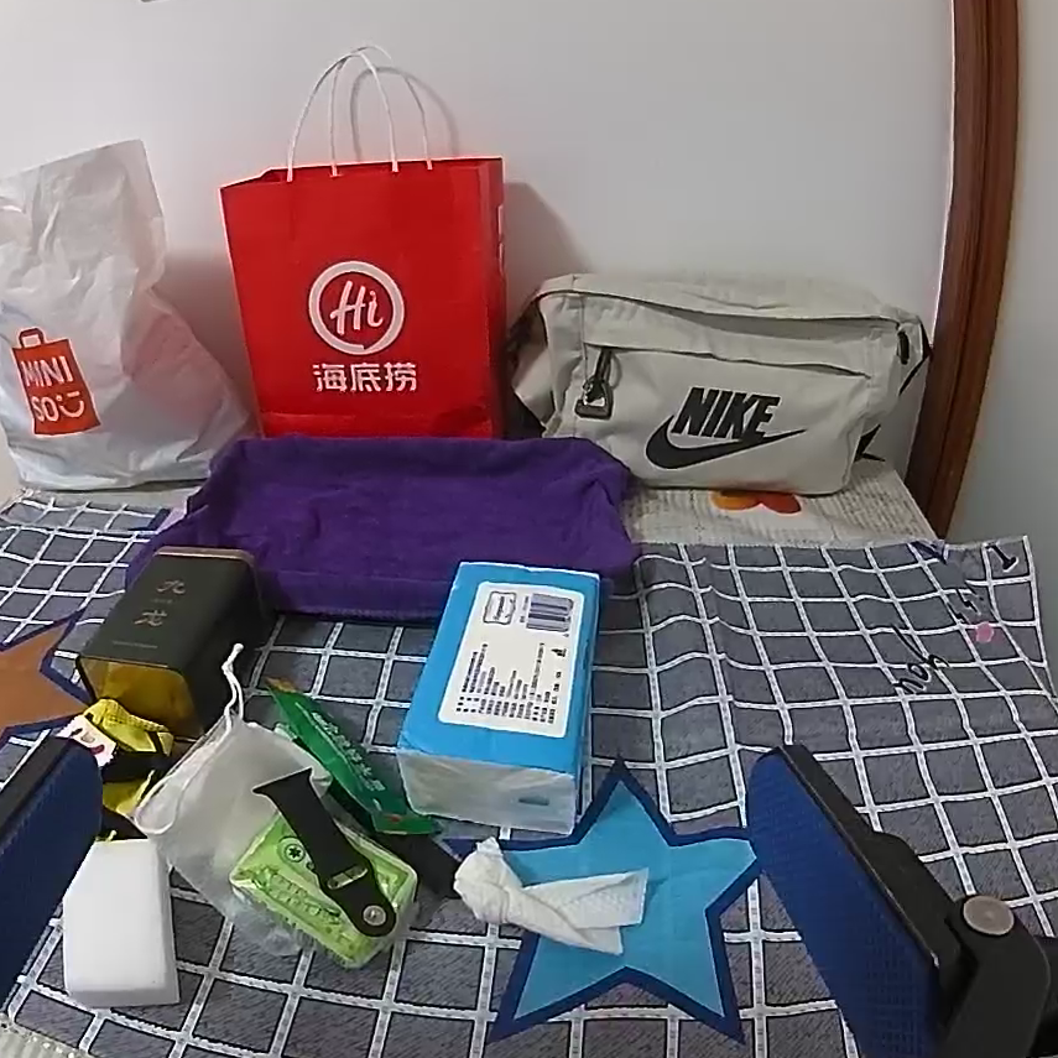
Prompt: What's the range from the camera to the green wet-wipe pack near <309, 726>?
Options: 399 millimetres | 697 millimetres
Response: 399 millimetres

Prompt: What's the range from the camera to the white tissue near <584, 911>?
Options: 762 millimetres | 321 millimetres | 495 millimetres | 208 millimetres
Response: 321 millimetres

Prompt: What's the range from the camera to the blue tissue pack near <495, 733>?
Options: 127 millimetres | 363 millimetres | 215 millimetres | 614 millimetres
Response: 363 millimetres

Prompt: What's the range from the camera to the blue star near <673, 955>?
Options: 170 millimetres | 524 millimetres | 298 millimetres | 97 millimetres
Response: 298 millimetres

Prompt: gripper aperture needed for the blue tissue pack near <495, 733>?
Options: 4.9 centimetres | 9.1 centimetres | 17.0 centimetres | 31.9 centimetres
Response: 9.1 centimetres

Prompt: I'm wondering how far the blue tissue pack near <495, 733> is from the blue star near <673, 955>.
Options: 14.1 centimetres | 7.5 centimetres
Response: 14.1 centimetres

